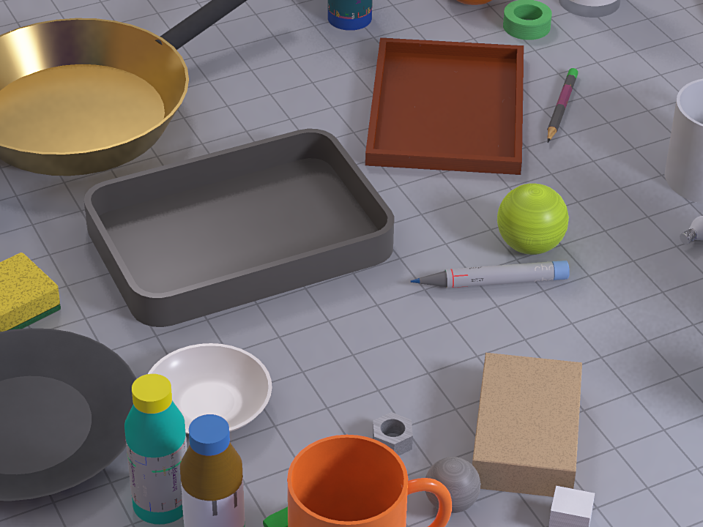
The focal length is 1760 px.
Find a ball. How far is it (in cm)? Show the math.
Pixel: (532, 219)
Edge pixels: (507, 193), (557, 243)
Size in the image = √((557 - 507)² + (243 - 193)²) = 71 px
True size ≈ 6.6 cm
Distance = focal length × true size / size in the image = 1760 × 6.6 / 71 = 163.6 cm
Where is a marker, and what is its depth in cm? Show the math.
Pixel: (498, 274)
Edge pixels: (410, 281), (568, 269)
Size in the image = √((568 - 410)² + (281 - 269)²) = 158 px
True size ≈ 14.7 cm
Distance = focal length × true size / size in the image = 1760 × 14.7 / 158 = 163.7 cm
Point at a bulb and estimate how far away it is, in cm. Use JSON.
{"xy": [693, 231], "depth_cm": 166.3}
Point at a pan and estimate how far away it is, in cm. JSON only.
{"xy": [91, 90], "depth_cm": 184.8}
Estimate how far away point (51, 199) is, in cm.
171.6
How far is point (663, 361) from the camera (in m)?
1.553
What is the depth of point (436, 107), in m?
1.834
